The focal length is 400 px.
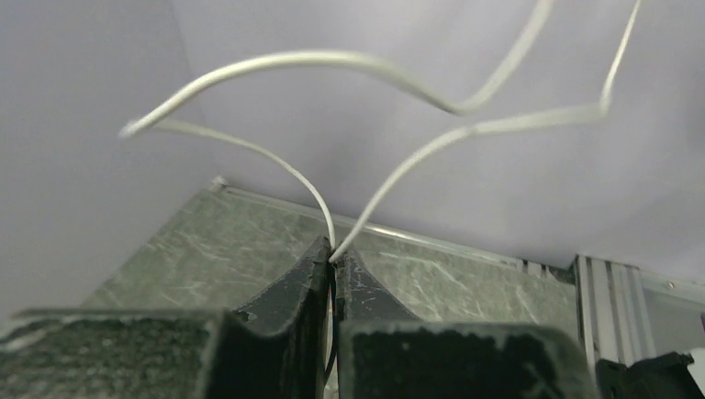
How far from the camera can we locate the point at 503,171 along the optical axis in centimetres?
61.3

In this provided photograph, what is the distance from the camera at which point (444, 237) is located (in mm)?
737

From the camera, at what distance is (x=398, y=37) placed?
541 mm

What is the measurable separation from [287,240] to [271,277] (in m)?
0.082

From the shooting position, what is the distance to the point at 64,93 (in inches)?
20.07

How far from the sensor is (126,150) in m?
0.618

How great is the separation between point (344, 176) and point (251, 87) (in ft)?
0.737

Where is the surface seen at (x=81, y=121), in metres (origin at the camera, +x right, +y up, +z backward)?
(-0.373, 0.107, -0.539)

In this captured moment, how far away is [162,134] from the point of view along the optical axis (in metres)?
0.680

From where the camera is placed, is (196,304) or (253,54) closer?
(196,304)

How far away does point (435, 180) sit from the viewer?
0.665 meters

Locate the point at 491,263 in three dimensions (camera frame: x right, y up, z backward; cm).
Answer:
(23.1, -10.7, -65.6)

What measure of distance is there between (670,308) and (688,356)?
275 millimetres

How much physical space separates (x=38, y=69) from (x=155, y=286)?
33.8 centimetres

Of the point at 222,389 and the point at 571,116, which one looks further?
the point at 571,116

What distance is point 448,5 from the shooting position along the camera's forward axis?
496mm

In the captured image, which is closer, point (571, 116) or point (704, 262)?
point (571, 116)
